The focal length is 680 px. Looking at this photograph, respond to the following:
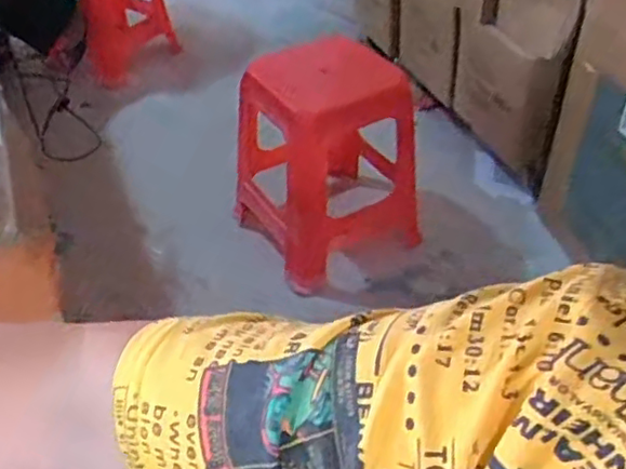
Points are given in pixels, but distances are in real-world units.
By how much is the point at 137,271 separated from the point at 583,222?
97.6 centimetres

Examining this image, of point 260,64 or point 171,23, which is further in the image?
point 171,23

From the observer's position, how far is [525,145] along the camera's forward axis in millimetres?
1799

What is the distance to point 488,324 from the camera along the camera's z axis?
0.242m

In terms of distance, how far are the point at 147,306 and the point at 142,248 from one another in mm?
139

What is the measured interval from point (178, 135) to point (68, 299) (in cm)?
80.3

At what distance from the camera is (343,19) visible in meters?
2.697

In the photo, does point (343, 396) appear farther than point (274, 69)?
No

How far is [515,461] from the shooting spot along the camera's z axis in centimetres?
22.2

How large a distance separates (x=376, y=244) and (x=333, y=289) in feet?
0.505

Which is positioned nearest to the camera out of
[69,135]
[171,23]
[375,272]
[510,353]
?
[510,353]

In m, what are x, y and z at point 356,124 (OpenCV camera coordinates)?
(0.098, -0.250, 1.566)

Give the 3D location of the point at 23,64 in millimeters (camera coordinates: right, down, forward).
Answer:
(-589, -347, 1358)

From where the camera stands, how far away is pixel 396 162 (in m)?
1.715

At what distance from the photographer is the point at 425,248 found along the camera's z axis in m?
1.733

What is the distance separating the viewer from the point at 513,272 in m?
1.723

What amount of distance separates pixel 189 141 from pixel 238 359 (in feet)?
6.474

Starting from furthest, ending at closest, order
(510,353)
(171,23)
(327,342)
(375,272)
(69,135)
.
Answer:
(171,23) > (375,272) > (69,135) > (327,342) > (510,353)

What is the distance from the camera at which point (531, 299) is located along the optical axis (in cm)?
24.4

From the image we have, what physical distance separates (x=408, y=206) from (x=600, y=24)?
0.651 metres

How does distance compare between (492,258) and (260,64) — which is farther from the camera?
(492,258)

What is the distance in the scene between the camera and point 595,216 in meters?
1.329

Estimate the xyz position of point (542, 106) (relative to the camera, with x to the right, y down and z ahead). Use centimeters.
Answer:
(54.9, -30.8, 167.5)
